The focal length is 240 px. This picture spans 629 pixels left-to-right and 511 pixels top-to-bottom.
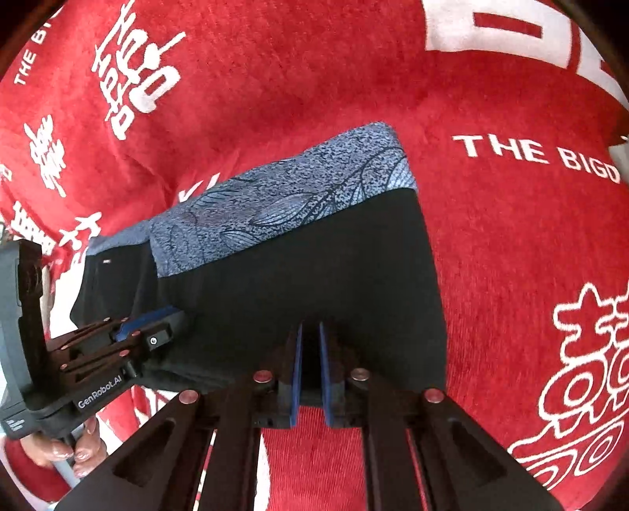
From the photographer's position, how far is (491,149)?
0.139 meters

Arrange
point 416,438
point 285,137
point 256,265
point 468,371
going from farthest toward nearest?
point 285,137 > point 256,265 > point 468,371 > point 416,438

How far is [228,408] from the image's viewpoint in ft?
0.211

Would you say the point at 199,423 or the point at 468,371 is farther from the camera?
the point at 468,371

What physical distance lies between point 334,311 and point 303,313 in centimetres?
1.9

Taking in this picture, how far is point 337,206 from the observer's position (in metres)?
0.144

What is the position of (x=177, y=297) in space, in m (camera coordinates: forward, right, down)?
(0.193, -0.119, 0.024)

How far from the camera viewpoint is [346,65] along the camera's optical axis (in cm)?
14.7

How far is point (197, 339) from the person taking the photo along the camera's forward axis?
166 mm

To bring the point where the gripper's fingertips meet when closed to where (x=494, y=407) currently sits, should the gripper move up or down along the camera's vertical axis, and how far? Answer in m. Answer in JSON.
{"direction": "down", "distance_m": 0.050}

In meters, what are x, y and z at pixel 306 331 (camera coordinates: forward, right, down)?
(0.132, -0.002, 0.034)

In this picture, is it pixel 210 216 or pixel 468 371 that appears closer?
pixel 468 371

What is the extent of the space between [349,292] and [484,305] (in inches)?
3.52

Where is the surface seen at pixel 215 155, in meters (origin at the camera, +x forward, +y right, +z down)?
(0.265, -0.121, -0.146)

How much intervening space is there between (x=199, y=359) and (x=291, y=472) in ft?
0.373

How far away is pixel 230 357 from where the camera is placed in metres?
0.149

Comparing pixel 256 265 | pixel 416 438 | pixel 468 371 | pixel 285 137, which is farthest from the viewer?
pixel 285 137

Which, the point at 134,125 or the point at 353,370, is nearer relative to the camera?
the point at 353,370

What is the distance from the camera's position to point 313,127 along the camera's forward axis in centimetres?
21.3

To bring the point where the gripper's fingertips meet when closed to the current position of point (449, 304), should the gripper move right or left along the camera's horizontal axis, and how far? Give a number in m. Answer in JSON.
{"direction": "right", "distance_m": 0.086}

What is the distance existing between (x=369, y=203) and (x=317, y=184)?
36 mm

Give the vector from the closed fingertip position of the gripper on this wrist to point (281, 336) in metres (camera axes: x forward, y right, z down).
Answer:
(0.012, -0.018, 0.003)

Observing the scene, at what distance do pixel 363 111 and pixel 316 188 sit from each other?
4.62 inches

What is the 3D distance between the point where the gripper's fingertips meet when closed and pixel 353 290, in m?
0.034

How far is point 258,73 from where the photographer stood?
15.6 centimetres

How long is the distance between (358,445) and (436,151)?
22.5 cm

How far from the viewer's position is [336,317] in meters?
0.130
